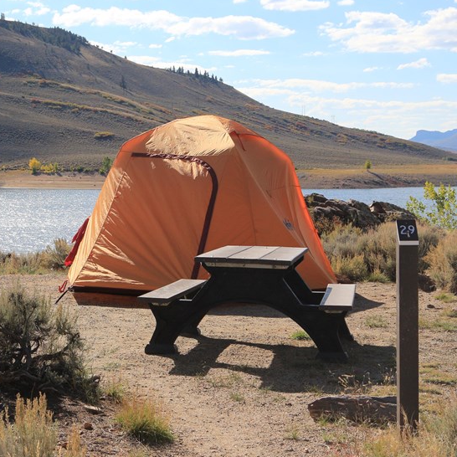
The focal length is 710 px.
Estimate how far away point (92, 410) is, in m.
4.617
